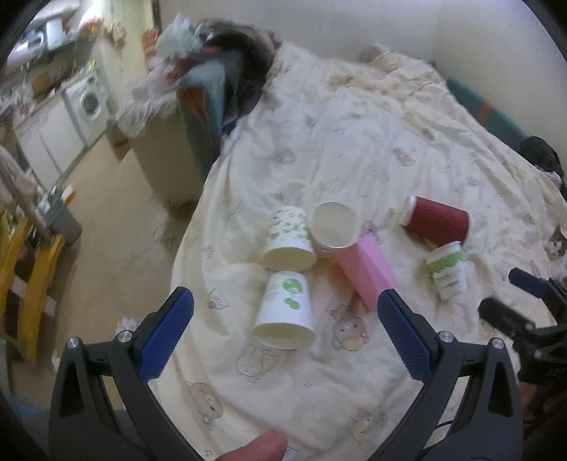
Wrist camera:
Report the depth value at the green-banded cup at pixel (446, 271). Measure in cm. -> 26.5 cm.
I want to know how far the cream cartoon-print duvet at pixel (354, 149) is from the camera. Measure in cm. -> 49.8 cm.
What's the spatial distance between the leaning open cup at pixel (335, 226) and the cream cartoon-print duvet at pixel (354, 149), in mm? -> 307 mm.
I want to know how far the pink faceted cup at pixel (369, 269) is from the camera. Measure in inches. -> 10.3 in.
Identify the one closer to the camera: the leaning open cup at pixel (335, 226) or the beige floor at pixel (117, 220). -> The leaning open cup.
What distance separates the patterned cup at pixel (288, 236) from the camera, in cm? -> 27.1 cm.
